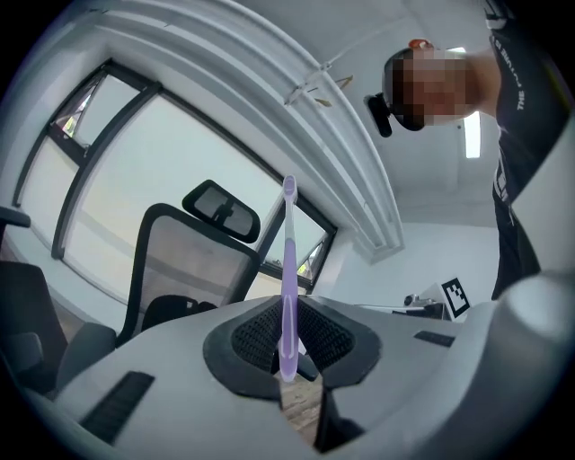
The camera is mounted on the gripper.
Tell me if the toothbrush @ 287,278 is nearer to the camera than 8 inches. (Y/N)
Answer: Y
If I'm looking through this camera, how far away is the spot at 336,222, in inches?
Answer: Roughly 71.3 inches
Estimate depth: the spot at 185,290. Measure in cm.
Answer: Roughly 40.3 centimetres
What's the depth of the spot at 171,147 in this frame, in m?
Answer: Roughly 0.813 metres
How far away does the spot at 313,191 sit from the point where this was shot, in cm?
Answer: Roughly 140.8 centimetres
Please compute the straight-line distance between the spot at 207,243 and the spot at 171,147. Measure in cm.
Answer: Roughly 101.3 centimetres
